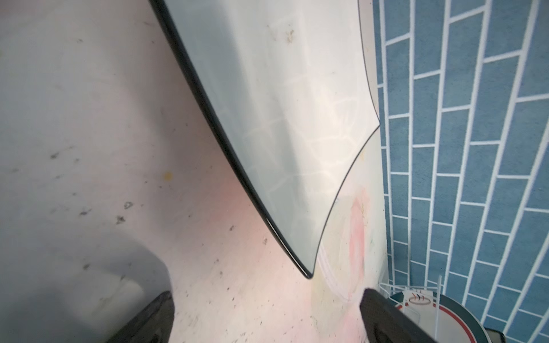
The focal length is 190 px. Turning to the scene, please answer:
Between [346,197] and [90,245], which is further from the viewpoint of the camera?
[346,197]

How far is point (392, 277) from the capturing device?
0.617m

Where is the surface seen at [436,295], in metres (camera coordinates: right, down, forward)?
(0.355, 0.220, 0.403)

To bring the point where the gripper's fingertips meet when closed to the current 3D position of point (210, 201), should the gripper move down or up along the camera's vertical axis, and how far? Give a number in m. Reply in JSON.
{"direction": "up", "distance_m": 0.040}

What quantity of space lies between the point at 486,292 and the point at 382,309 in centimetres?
63.8

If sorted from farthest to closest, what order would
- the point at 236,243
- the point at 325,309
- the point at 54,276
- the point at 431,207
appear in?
the point at 431,207 > the point at 325,309 > the point at 236,243 > the point at 54,276

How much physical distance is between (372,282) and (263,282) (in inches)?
15.70

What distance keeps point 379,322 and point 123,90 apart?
0.464 feet

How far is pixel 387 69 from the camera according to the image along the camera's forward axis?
34.3cm

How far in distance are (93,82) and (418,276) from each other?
0.749 m

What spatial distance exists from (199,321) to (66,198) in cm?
8.9

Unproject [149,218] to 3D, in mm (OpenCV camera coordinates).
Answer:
(-55, 15, 90)

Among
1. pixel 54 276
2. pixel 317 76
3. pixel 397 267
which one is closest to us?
pixel 54 276

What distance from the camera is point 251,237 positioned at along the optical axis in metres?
0.139

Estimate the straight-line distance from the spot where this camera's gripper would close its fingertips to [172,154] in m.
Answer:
0.080

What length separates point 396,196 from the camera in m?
0.464

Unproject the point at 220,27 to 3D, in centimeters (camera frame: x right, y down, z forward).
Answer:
(-2.6, -8.0, 10.5)

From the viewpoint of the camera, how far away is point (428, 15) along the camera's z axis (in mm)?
285

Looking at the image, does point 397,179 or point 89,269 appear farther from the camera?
point 397,179

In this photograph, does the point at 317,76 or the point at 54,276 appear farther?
the point at 317,76

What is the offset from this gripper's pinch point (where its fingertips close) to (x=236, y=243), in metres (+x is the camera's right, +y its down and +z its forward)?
(-0.021, -0.013, 0.034)

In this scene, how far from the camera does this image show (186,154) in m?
0.101

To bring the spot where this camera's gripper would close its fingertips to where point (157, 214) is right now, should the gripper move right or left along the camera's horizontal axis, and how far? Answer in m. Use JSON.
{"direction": "left", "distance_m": 0.053}

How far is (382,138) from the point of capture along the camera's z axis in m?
0.408

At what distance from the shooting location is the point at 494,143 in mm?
311

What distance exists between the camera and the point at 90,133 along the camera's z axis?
0.073 meters

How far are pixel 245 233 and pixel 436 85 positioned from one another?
1.291 feet
